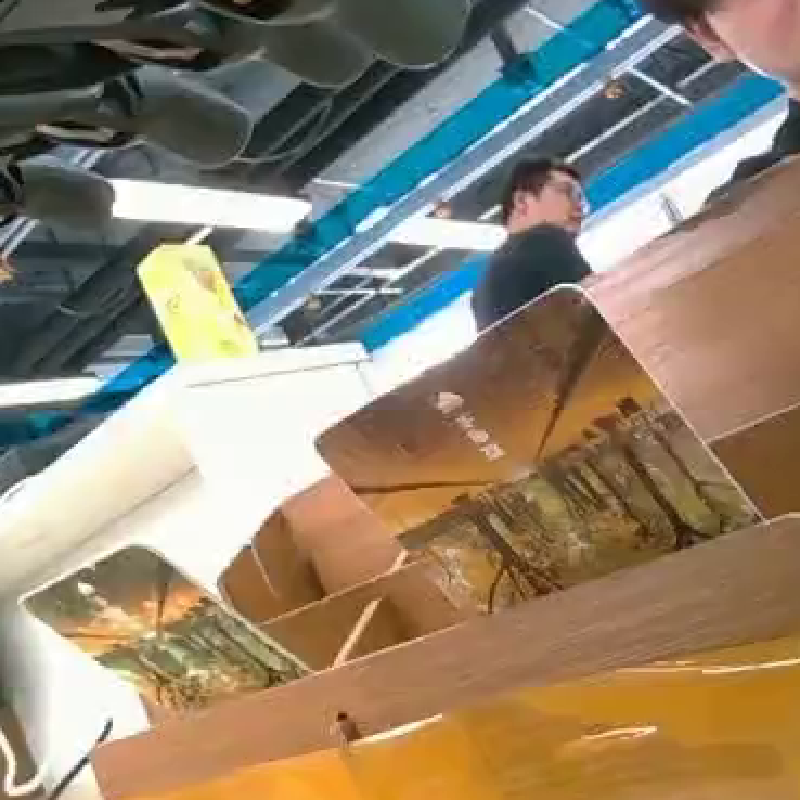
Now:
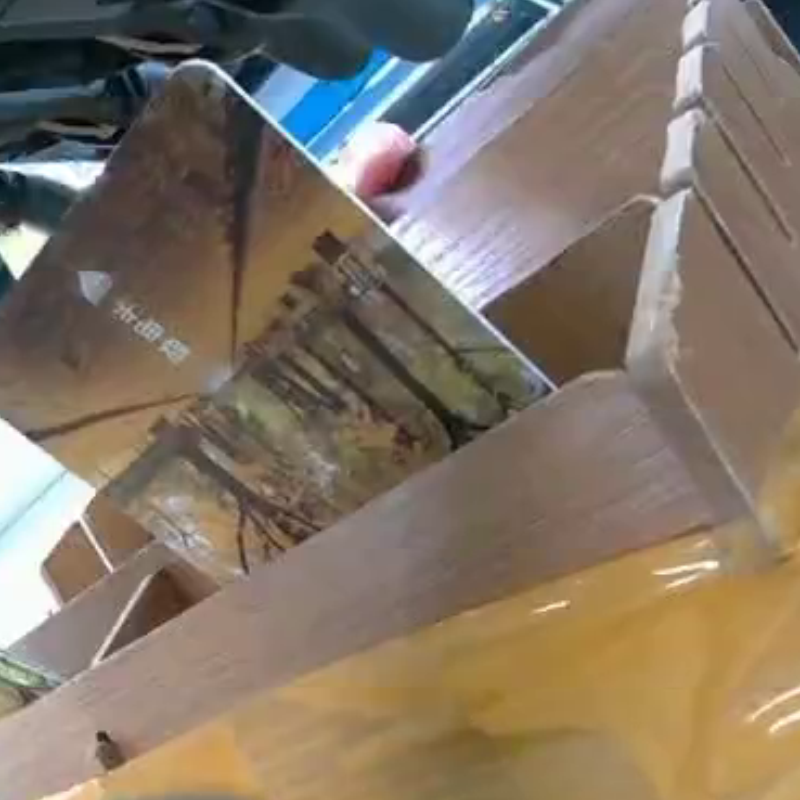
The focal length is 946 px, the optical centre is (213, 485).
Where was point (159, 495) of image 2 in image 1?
[440, 545]
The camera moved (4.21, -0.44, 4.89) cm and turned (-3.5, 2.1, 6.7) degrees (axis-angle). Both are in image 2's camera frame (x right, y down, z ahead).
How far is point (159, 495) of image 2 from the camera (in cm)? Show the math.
In image 1: (440, 545)
Lens distortion: small
Without the rotation = (440, 545) rotated by (3.5, -2.1, -6.7) degrees = (405, 462)
Disparity in x = 405 - 159 = 246 px
Pixels from centre = 405 - 213 = 192 px
Depth = (focal length · move right - pixels from centre · move ahead) / disparity = (946 · 4.21 - 192 · 4.89) / 246 = (3982.66 - 938.88) / 246 = 3043.78 / 246 = 12.4 cm
